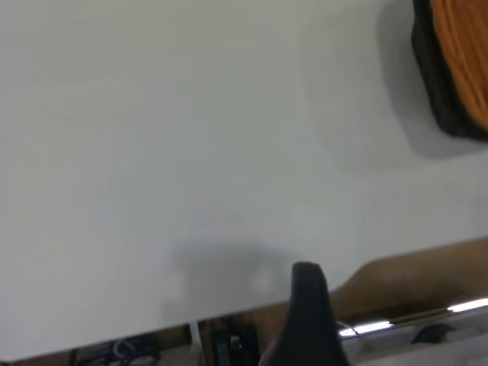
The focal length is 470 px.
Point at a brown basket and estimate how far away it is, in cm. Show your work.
Location: (454, 121)
Edge pixels: (415, 21), (467, 137)
Size in the image = √((467 - 415)² + (137 - 21)²) = 127 px
True size ≈ 13.3 cm
Depth = focal length · true size / size in the image = 470 · 13.3 / 127 = 49.2 cm
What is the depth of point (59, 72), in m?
0.566
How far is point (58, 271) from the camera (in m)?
0.542
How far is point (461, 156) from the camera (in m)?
0.553
